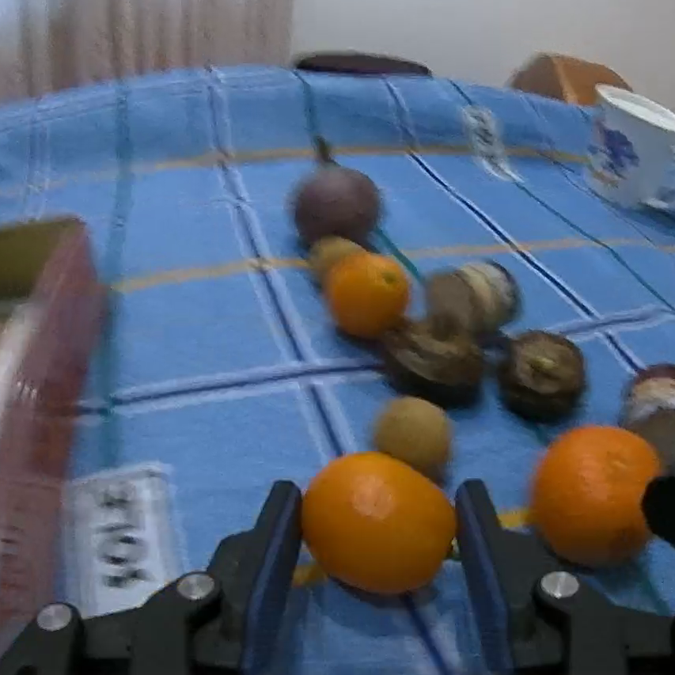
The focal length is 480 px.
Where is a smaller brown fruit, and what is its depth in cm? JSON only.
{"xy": [411, 429], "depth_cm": 14.7}
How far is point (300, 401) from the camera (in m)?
0.175
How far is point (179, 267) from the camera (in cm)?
22.8
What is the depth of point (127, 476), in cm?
14.1
